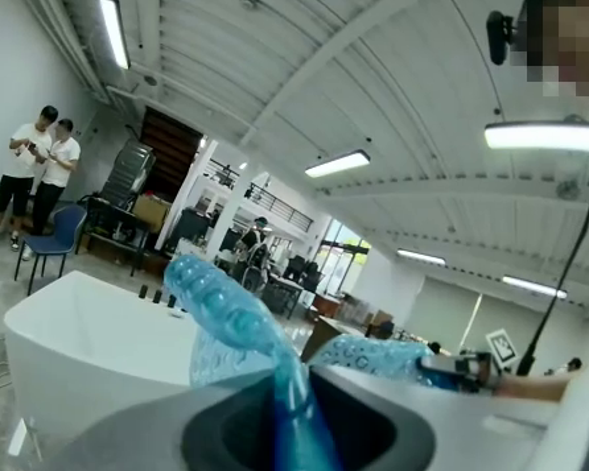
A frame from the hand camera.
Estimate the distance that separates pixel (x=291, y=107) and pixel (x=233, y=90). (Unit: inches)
Straight line: 31.9 in.

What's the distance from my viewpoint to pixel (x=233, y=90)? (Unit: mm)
Roughly 2311 mm from the viewpoint.

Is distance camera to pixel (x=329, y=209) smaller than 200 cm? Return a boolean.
False

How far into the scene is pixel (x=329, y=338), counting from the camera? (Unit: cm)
Roughly 184.3 cm from the viewpoint.

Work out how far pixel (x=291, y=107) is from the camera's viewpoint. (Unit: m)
I'd estimate 2.280 m.

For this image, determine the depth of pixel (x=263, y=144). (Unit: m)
It's 3.421 m away.

